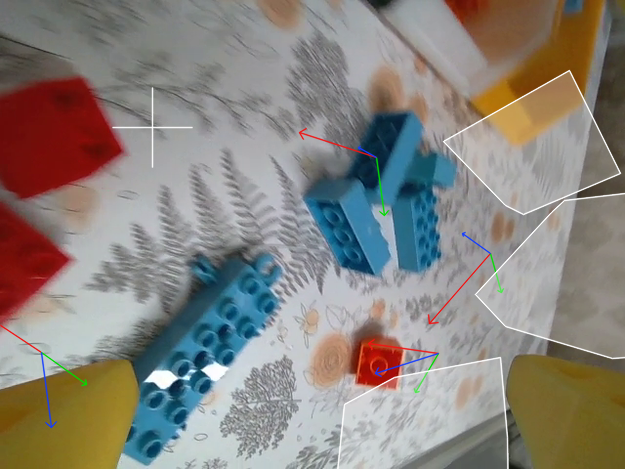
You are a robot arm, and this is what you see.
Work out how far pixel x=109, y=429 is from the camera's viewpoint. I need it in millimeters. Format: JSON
{"result_mm": 83}

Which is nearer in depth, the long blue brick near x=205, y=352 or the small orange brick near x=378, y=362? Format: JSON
{"result": "long blue brick"}

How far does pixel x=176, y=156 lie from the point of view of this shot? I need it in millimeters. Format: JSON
{"result_mm": 176}

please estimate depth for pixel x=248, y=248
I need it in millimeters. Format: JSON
{"result_mm": 211}

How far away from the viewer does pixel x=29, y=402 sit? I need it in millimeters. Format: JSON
{"result_mm": 70}

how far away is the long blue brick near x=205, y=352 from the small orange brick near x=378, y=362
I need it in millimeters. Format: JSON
{"result_mm": 148}

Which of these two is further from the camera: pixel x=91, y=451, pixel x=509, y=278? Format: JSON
{"result": "pixel x=509, y=278"}

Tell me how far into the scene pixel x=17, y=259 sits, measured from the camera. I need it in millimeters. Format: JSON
{"result_mm": 124}

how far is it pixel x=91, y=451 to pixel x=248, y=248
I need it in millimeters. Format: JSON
{"result_mm": 140}

